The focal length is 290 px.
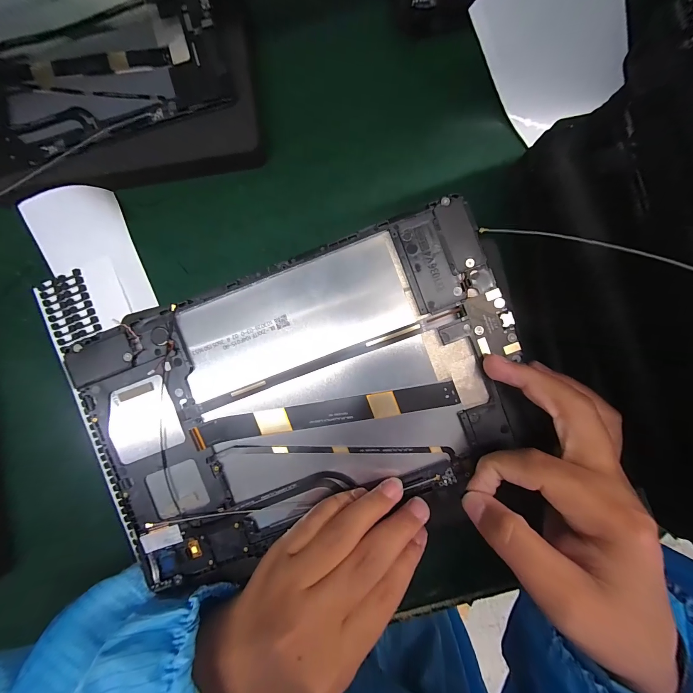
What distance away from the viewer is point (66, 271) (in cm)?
24.5

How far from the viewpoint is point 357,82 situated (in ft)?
0.794

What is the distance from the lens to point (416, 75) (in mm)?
239

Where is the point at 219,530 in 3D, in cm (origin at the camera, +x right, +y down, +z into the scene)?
(-7.3, 10.5, 16.7)

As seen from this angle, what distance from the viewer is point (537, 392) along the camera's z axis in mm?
140

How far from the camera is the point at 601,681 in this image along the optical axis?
133 millimetres

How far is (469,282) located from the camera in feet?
0.518

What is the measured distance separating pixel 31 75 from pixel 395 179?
11.96 inches

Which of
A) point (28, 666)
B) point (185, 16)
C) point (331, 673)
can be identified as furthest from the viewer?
point (185, 16)

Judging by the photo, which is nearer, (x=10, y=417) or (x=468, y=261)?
(x=468, y=261)

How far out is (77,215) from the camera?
236 millimetres

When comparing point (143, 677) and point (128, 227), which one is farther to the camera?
point (128, 227)

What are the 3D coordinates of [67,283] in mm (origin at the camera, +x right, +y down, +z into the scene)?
(-234, -53, 245)

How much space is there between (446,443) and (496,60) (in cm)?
26.8

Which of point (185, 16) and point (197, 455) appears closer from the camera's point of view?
point (197, 455)

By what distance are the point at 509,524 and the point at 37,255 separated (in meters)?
0.385

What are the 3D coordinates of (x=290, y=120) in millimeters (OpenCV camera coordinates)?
(-47, -188, 243)

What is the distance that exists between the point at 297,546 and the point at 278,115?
1.001ft

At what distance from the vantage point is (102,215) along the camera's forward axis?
24.1cm

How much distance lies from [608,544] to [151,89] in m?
0.398

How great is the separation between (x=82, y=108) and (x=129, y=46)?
0.061 m

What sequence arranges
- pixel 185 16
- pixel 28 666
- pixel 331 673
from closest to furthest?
pixel 331 673 < pixel 28 666 < pixel 185 16

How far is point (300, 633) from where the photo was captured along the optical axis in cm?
12.0
